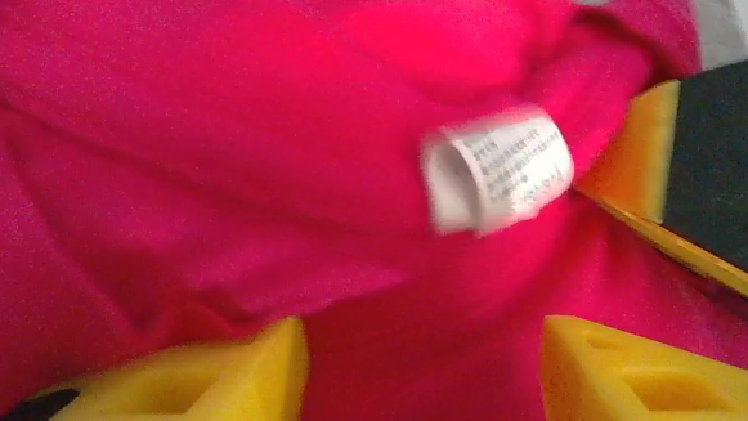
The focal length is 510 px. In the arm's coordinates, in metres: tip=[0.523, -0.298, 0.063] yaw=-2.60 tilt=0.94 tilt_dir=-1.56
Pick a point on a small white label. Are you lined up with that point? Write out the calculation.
Small white label: at (497, 168)
Where the gripper would land if lowered vertically: (395, 344)
Offset right in the picture ≈ 0.006 m
Offset up in the picture ≈ 0.031 m
Picture right, in the arm's axes = (cos(yaw), sin(yaw)) = (cos(-2.60), sin(-2.60)) = (-0.857, -0.516)
Picture up, in the arm's axes = (-sin(yaw), cos(yaw)) = (0.516, -0.857)
Move = offset right · picture right + offset up · picture up = 0.006 · (-0.857, -0.516) + 0.031 · (0.516, -0.857) = (0.011, -0.030) m
New position = tip + move = (0.523, -0.298) + (0.011, -0.030) = (0.534, -0.328) m
Length of the move = √(0.011² + (-0.030)²) = 0.032 m
Lined up (within 0.02 m)? 0.032 ≥ 0.02, so no
